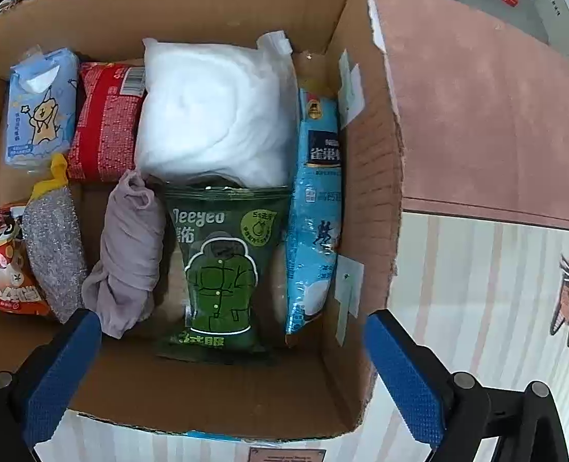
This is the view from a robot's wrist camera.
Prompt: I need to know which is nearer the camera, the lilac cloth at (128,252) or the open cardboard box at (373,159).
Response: open cardboard box

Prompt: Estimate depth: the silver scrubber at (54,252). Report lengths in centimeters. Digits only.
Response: 17.7

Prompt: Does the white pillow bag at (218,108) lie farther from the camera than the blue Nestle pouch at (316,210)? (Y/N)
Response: N.

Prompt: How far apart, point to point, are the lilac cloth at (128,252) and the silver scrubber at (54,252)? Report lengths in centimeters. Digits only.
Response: 6.0

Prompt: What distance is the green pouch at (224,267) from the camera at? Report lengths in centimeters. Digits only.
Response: 17.6

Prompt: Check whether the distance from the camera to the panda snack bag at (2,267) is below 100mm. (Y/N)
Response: N.

